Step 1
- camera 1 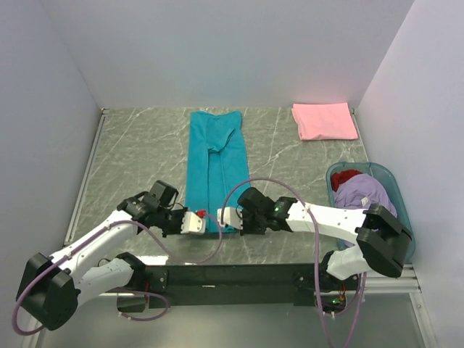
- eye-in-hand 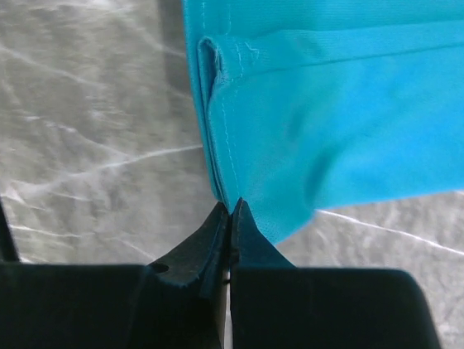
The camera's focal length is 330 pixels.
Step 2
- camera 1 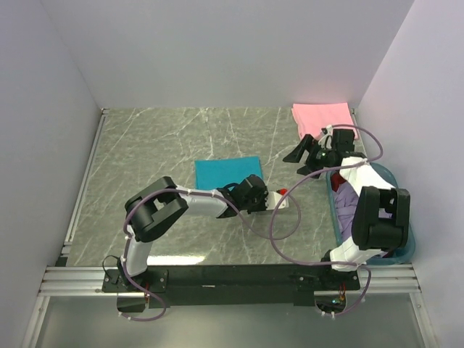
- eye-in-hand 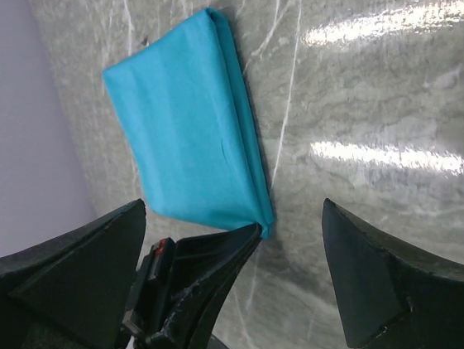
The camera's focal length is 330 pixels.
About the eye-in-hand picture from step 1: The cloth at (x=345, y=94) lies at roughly 16 cm from the camera.
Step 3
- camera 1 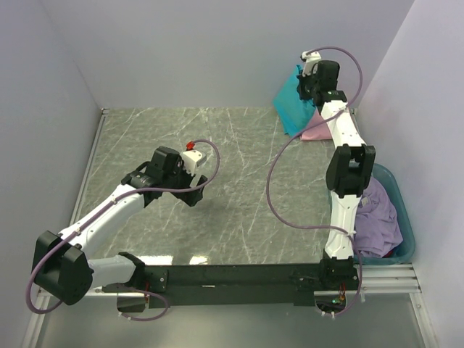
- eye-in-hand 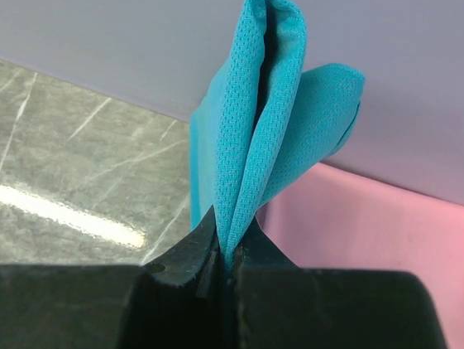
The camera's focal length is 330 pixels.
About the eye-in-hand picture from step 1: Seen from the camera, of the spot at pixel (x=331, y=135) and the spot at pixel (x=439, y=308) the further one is the spot at pixel (x=439, y=308).
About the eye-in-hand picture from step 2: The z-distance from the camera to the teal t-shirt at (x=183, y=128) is 32 cm.
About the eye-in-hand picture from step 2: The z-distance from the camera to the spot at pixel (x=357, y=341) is 10 cm.
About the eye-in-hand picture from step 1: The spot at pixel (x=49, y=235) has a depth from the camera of 18 cm.
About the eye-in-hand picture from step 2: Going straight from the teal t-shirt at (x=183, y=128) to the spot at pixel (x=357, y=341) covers 26 cm.
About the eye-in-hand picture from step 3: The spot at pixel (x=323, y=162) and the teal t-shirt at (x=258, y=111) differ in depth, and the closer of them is the teal t-shirt at (x=258, y=111).
